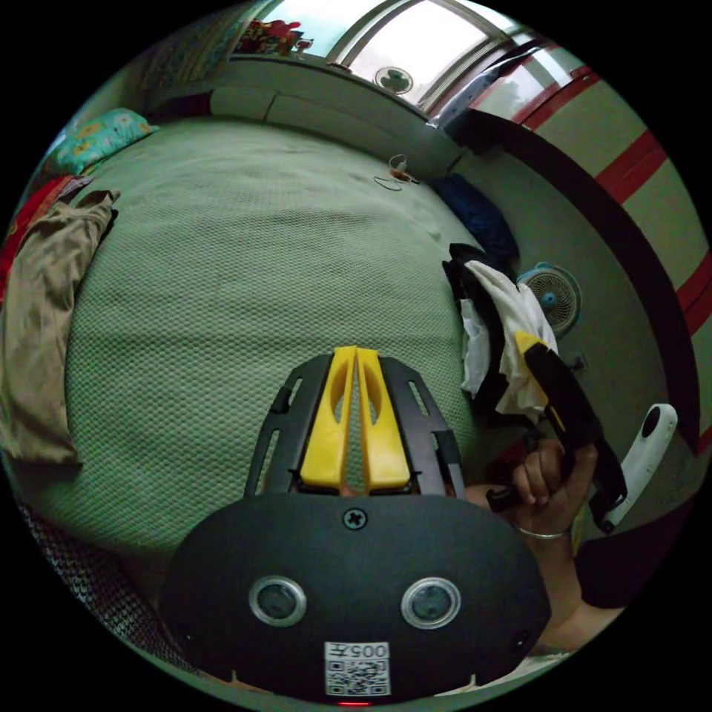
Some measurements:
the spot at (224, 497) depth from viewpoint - 5.8 in
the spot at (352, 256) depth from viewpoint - 13.7 in
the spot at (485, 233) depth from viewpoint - 35.6 in
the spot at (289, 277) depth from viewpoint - 10.7 in
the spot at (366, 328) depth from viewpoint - 11.8 in
